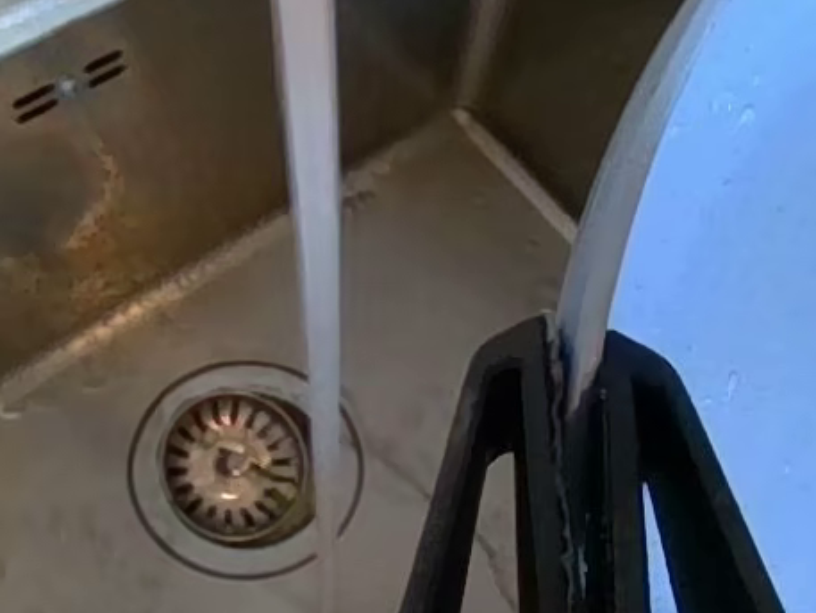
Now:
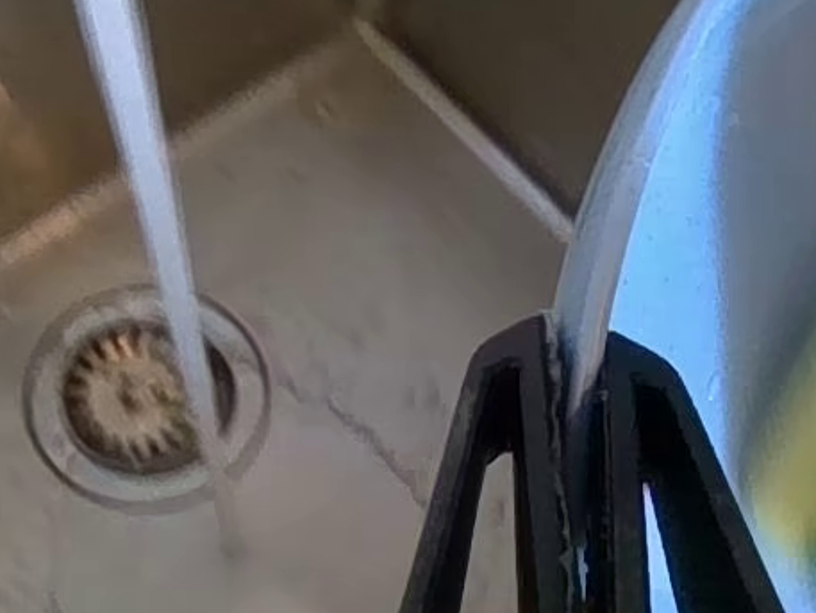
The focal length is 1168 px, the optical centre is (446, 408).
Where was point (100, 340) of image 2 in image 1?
[201, 412]
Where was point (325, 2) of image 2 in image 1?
[426, 90]
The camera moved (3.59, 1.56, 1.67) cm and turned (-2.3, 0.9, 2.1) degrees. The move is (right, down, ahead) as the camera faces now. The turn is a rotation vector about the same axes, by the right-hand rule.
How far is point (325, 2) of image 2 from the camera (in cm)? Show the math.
Match in image 1: (426, 90)
Lens distortion: small
With the camera's turn undone = (426, 90) rotated by (2.3, -0.9, -2.1) degrees = (395, 40)
Shift in x = 395 - 325 = 70 px
Pixels from centre = 395 - 446 = -51 px
Depth = (focal length · move right - pixels from centre · move ahead) / shift = (1168 · 3.59 - (-51) · 1.67) / 70 = (4193.12 - (-85.17)) / 70 = 4278.29 / 70 = 61.1 cm
